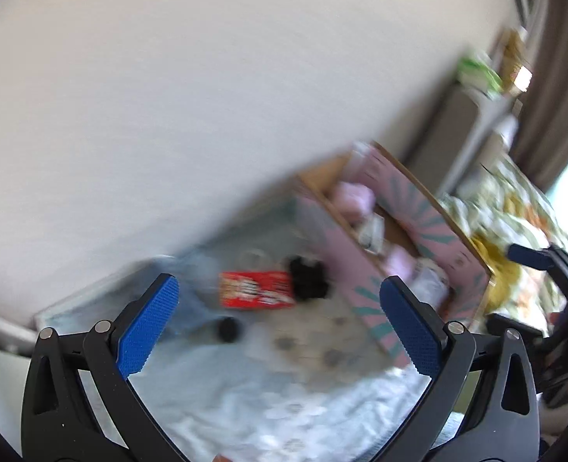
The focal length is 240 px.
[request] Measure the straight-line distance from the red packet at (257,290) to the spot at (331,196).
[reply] roughly 19.9 centimetres
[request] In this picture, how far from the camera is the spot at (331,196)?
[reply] roughly 39.8 centimetres
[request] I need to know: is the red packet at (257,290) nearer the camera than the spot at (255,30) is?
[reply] no
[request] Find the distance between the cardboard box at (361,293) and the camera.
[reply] roughly 31.4 centimetres
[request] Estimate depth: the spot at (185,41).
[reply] roughly 11.5 centimetres
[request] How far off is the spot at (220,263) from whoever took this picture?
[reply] roughly 35.3 centimetres
